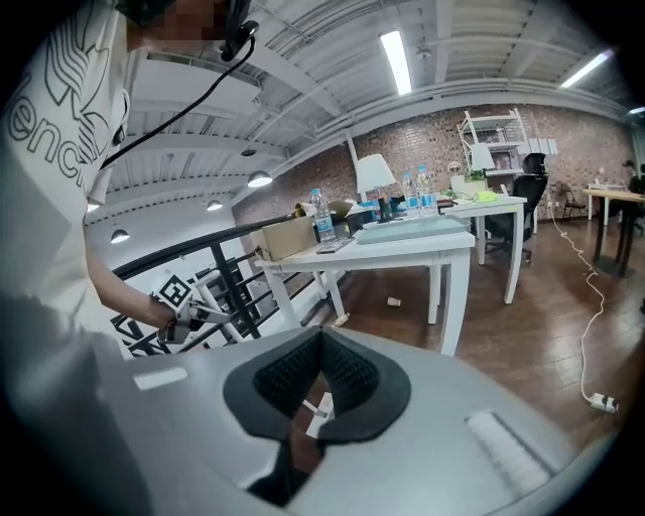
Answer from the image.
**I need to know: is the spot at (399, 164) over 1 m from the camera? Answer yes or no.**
Yes.

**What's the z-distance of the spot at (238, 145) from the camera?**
2.52 m.

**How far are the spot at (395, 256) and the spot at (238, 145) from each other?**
3.62 m.

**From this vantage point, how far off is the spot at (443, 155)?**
2.02 m.

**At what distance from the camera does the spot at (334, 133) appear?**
2.81 m.

